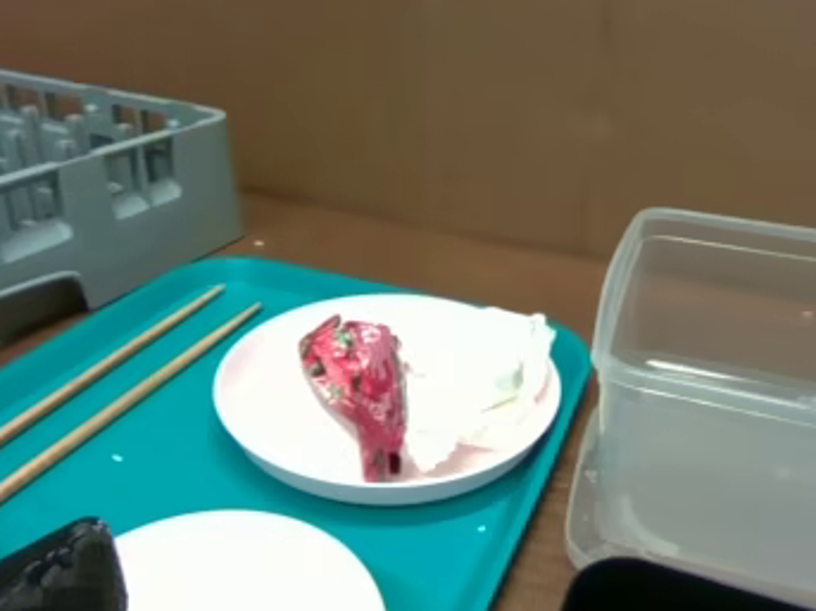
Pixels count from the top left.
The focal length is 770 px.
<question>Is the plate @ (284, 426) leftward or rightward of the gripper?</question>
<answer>left</answer>
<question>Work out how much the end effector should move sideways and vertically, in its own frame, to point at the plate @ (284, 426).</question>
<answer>Left: 10.7 cm, then down: 16.5 cm</answer>
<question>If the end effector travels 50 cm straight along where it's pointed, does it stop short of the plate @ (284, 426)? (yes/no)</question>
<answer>No</answer>
